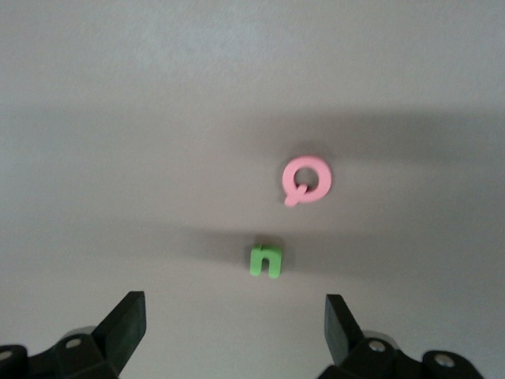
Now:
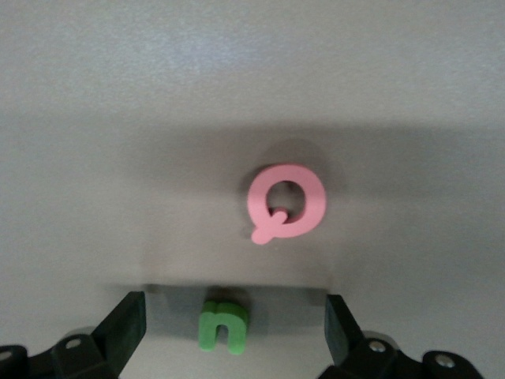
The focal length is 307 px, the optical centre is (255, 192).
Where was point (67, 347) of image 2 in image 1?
on the gripper
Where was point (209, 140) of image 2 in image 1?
[258, 141]
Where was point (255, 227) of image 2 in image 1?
[286, 195]
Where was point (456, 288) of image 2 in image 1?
[421, 237]
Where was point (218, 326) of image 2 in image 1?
[263, 259]
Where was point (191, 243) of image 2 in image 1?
[246, 206]
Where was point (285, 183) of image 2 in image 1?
[306, 167]
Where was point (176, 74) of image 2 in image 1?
[238, 101]
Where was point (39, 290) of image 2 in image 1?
[149, 235]
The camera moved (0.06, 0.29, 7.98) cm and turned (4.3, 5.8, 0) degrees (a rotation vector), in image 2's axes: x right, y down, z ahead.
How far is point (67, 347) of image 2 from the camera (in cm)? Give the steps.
In image 1: it moves with the camera, so can't triangulate
Depth ≈ 10.2 cm
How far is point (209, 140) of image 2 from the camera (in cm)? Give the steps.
In image 1: (258, 141)
Lens distortion: small
Without the rotation = (258, 141) rotated by (-4.3, -5.8, 0) degrees = (227, 164)
Shift in y = 164 - 140 = 24 px
Pixels from centre = 164 - 192 = -28 px
Depth = (focal length * move down - pixels from centre * move ahead) / shift = (307 * 0.29 - (-28) * 7.98) / 24 = (89.03 - (-223.44)) / 24 = 312.47 / 24 = 13.0 cm
